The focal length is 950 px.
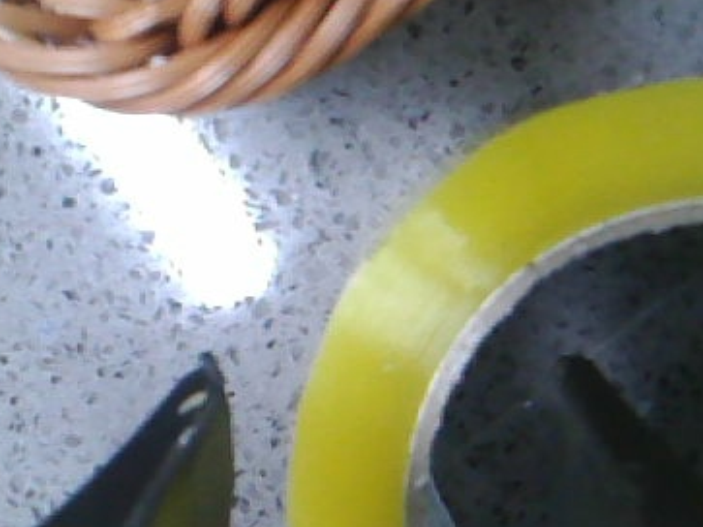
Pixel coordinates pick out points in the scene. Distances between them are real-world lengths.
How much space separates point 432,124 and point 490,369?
1.67 inches

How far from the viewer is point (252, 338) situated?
165mm

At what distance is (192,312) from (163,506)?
8.0 cm

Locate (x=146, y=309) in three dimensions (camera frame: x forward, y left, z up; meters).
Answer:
(0.165, 0.035, -0.008)

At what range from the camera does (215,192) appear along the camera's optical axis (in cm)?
16.2

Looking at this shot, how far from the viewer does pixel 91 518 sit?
3.33 inches

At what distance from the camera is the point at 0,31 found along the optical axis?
96 millimetres

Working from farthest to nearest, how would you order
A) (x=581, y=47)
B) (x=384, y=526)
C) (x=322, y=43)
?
(x=581, y=47), (x=384, y=526), (x=322, y=43)

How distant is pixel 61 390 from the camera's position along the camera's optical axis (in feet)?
0.55

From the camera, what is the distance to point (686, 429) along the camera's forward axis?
162 millimetres

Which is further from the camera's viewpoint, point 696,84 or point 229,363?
point 229,363

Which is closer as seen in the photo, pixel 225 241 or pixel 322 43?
pixel 322 43

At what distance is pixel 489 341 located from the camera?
162 millimetres

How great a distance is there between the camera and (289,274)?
163 mm

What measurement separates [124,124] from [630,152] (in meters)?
0.09

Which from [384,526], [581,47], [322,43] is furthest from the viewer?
[581,47]

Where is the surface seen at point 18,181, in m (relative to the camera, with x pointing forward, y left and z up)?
(0.164, 0.057, 0.014)

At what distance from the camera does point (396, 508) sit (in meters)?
0.12

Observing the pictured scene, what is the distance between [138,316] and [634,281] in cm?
8.4

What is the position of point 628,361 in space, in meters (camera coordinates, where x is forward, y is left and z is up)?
(0.161, -0.047, -0.016)

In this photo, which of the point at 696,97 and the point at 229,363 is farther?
the point at 229,363

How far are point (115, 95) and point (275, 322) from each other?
0.247 feet

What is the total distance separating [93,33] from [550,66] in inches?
3.36
